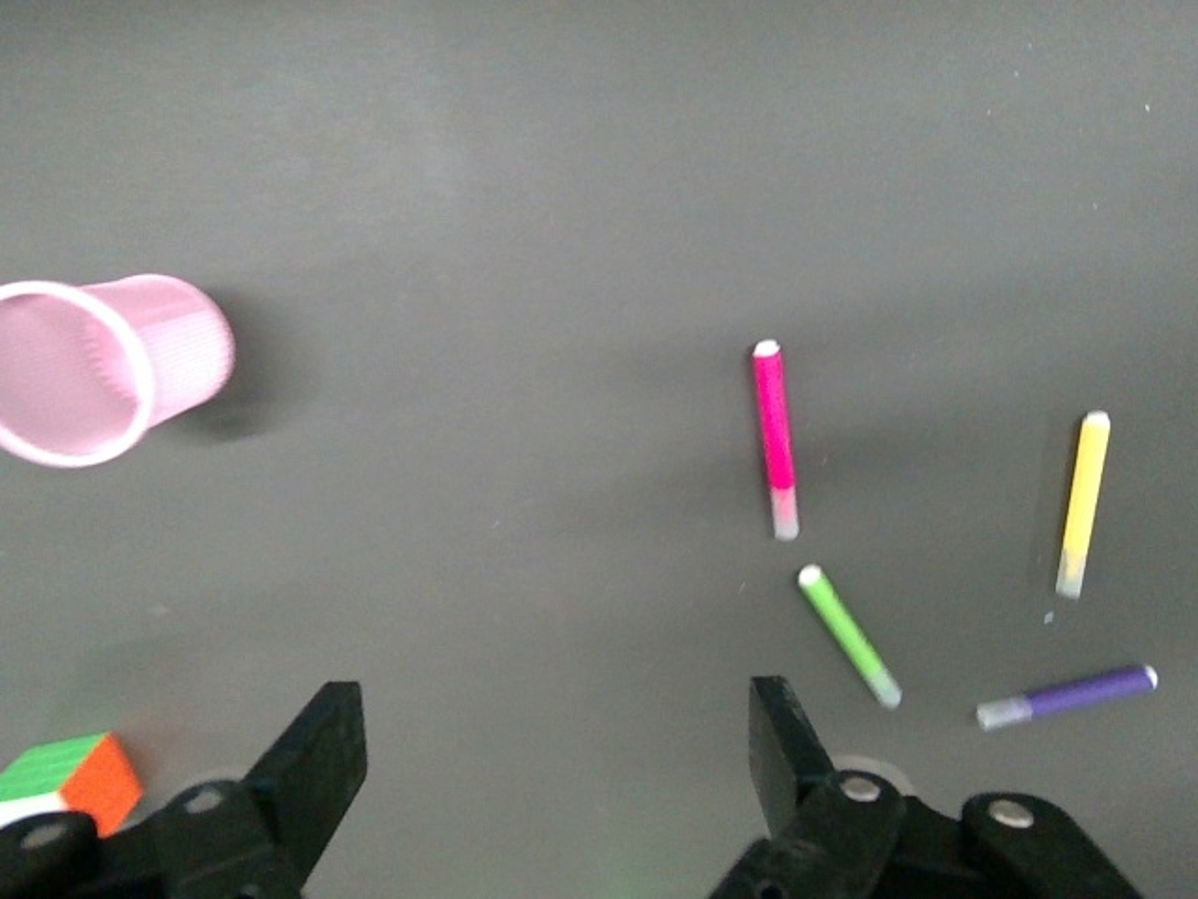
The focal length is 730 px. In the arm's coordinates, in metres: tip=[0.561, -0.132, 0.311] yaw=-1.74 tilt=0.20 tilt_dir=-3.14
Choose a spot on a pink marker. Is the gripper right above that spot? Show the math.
Pink marker: pixel (768, 354)
Going straight down, the gripper lands at: (570, 419)
Error right in the image ≈ 0.122 m
Error up in the image ≈ 0.039 m
Image right, in the arm's axes = (cos(yaw), sin(yaw)) = (cos(-1.74), sin(-1.74)) = (-0.168, -0.986)
Image up, in the arm's axes = (-sin(yaw), cos(yaw)) = (0.986, -0.168)
Move = error right × image right + error up × image up = 0.122 × (-0.168, -0.986) + 0.039 × (0.986, -0.168) = (0.018, -0.127) m
New position = tip + move = (0.561, -0.132) + (0.018, -0.127) = (0.579, -0.259) m
Distance to move = √(0.018² + (-0.127)²) = 0.128 m
Lined up (within 0.02 m)? 0.128 ≥ 0.02, so no
